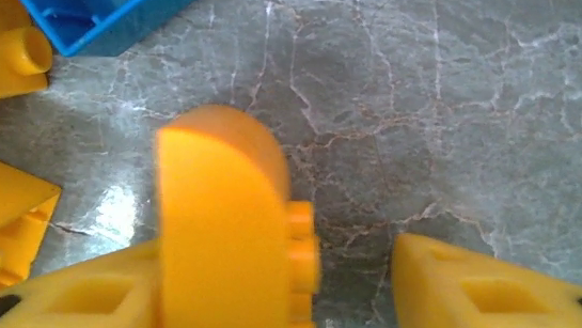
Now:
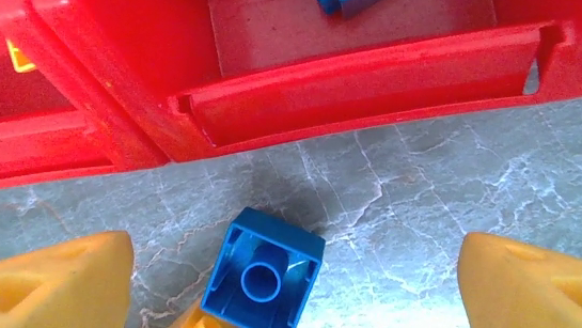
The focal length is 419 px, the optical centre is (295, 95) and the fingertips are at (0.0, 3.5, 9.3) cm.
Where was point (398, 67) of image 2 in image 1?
out of view
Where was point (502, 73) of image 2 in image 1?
out of view
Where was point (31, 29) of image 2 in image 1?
out of view
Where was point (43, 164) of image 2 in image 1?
out of view
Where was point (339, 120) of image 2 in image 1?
out of view
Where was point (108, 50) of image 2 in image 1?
out of view
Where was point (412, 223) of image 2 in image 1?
[376, 30]
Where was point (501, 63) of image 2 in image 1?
out of view
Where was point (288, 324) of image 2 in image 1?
[92, 19]
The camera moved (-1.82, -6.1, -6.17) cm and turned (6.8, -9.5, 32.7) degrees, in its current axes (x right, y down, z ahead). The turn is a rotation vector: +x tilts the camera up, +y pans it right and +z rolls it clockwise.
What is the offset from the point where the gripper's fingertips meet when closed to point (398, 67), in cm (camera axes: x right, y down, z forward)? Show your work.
Same point in image 1: out of view, so can't triangulate
Depth: about 10.3 cm
Right of the camera = (x - centre x) * depth / focal length = (398 - 295) * 10.3 / 419 = 2.5 cm
Down from the camera = (y - centre y) * depth / focal length = (67 - 95) * 10.3 / 419 = -0.7 cm
Offset = (right, down, depth) - fingertips = (2.5, -0.7, 10.3) - (0.0, 3.5, 9.3) = (2.5, -4.2, 1.0) cm
Would closing now pinch that exact spot? no
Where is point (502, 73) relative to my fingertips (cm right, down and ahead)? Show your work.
Same point in image 1: out of view, so can't triangulate
Depth: about 10.6 cm
Right of the camera = (x - centre x) * depth / focal length = (502 - 295) * 10.6 / 419 = 5.2 cm
Down from the camera = (y - centre y) * depth / focal length = (73 - 95) * 10.6 / 419 = -0.6 cm
Offset = (right, down, depth) - fingertips = (5.2, -0.6, 10.6) - (0.0, 3.5, 9.3) = (5.2, -4.1, 1.3) cm
Would closing now pinch that exact spot? no
